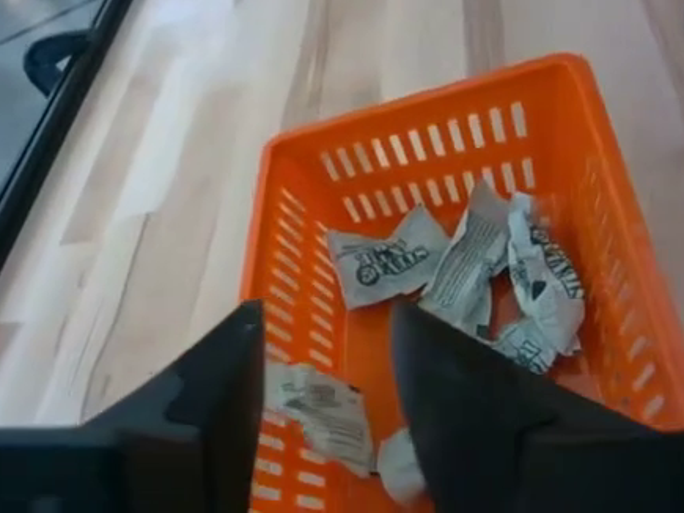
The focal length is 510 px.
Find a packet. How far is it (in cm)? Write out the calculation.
Pixel: (384, 268)
Edges: (336, 271), (448, 239)
Size in the image = √((448 − 336)² + (271 − 239)²) = 116 px
Actual size ≈ 4.4 cm
Depth = focal length × actual size / size in the image = 510 × 4.4 / 116 = 19.3 cm
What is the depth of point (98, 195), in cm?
34.6
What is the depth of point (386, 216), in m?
0.214
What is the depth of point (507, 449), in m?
0.061
